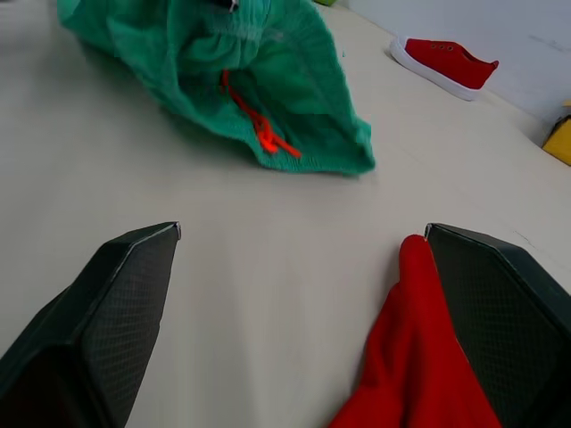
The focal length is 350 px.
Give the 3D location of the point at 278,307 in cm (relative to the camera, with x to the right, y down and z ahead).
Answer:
(-0.4, 5.2, 18.9)

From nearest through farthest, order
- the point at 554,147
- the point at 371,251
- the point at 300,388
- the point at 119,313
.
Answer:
the point at 119,313
the point at 300,388
the point at 371,251
the point at 554,147

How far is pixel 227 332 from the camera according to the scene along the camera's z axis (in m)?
0.171

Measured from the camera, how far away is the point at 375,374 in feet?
0.544

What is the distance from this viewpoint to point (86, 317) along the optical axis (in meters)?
0.056

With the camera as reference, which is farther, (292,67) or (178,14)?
(292,67)

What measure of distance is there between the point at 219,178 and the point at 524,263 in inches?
8.03

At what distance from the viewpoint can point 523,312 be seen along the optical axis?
6.2 centimetres

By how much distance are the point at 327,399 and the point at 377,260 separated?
0.101 meters

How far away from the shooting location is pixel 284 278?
20.3cm

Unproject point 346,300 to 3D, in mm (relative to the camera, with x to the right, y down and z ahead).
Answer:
(35, 52, 202)

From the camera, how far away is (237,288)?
0.190 meters

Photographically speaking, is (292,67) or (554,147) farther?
(554,147)

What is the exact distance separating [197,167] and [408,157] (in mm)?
212

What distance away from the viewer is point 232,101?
0.877 ft

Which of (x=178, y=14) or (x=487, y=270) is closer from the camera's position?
(x=487, y=270)

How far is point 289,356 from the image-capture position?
169mm

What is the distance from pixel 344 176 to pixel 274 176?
2.49 inches

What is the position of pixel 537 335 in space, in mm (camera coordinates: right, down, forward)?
(43, 21, 59)

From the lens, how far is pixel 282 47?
23.7cm

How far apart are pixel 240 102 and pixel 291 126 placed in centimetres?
4.6

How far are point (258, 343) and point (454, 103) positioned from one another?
520 millimetres

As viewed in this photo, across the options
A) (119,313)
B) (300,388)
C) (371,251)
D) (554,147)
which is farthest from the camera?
(554,147)
